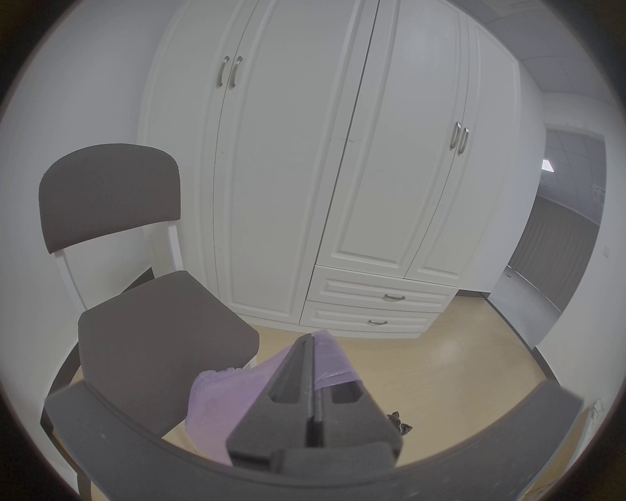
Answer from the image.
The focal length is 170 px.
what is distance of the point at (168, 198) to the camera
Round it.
35 cm.

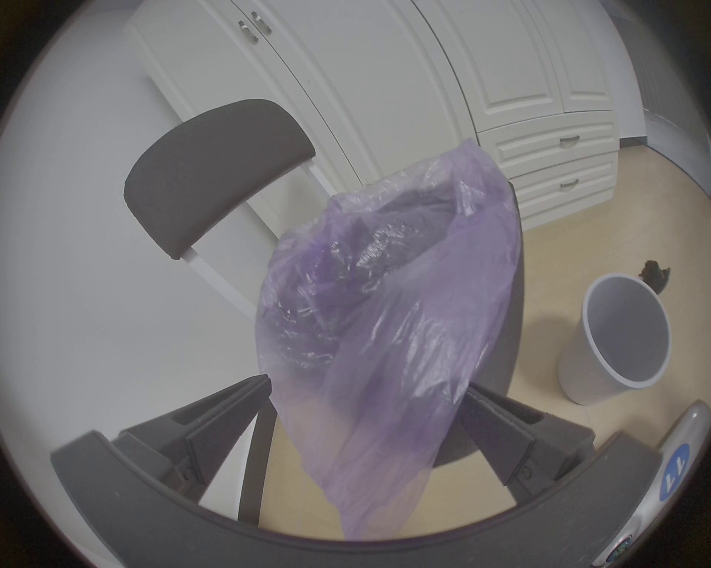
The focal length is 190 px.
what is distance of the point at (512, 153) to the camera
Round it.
44 cm.

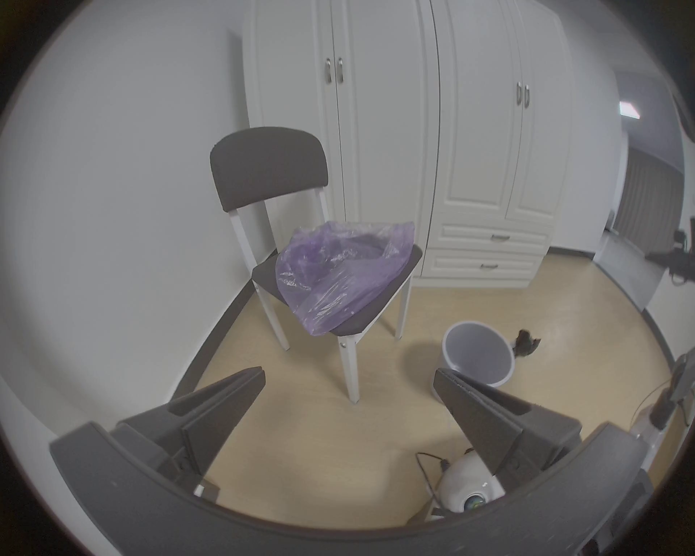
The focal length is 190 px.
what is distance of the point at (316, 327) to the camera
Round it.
28 cm.

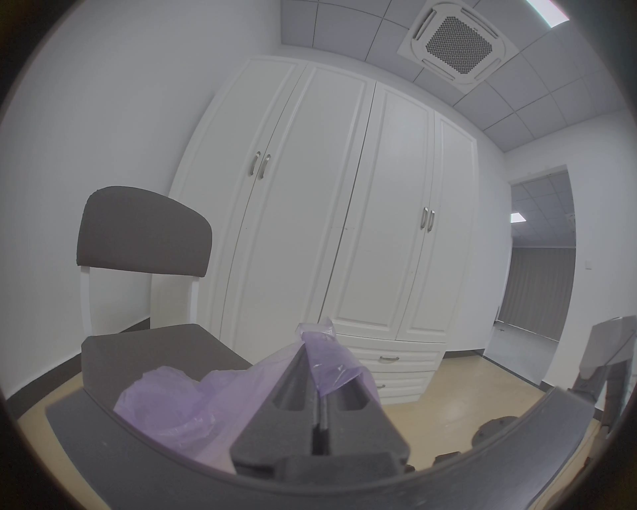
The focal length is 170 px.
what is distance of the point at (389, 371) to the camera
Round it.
74 cm.

